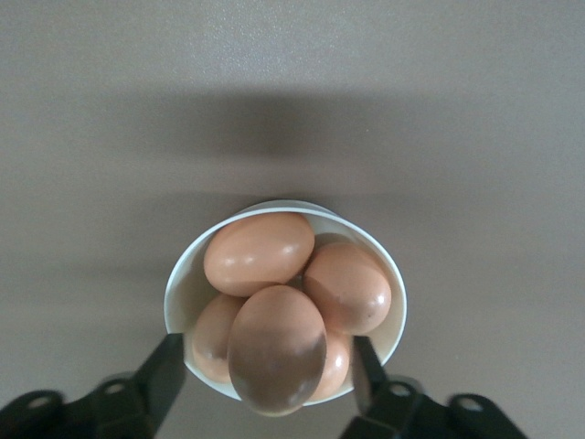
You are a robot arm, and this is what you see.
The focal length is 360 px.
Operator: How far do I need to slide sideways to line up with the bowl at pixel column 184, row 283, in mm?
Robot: left 44 mm
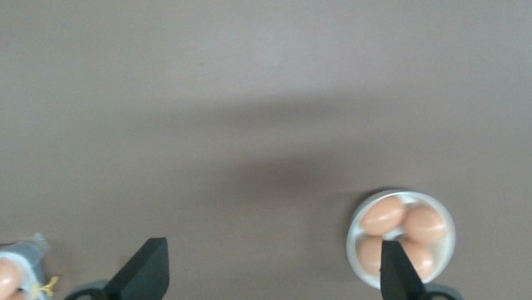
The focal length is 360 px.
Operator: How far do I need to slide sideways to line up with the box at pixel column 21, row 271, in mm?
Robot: left 306 mm
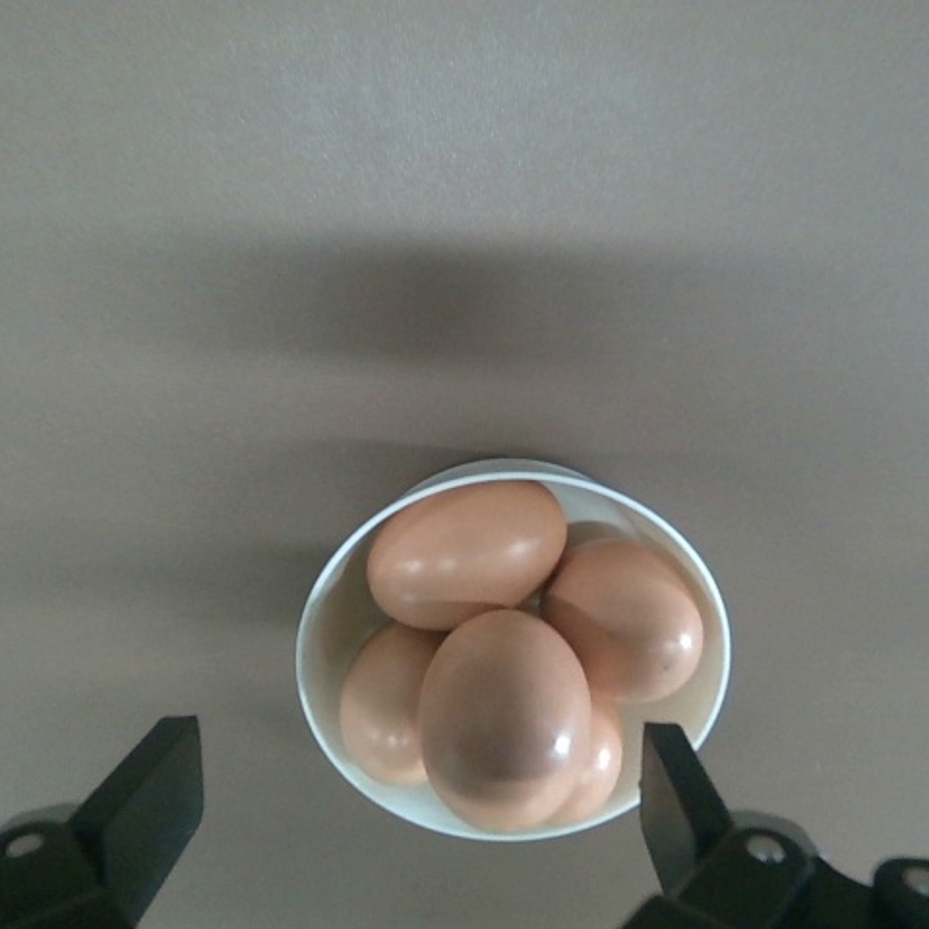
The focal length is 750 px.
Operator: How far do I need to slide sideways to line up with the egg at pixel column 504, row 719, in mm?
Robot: right 17 mm
